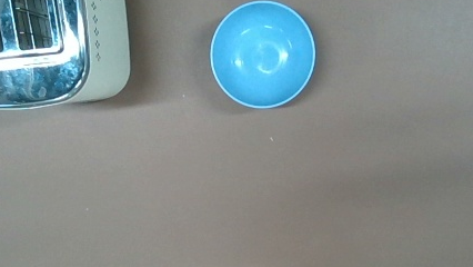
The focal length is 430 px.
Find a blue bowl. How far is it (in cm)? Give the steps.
Location: (262, 49)
Endpoints: (262, 0), (262, 107)
Size in the image = 107 − 0 = 107 px
Real size ≈ 13.7 cm
Depth = focal length × real size / size in the image = 430 × 13.7 / 107 = 55.1 cm
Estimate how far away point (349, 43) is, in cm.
59.4
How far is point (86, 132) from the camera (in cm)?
62.6
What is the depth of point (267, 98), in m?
0.581
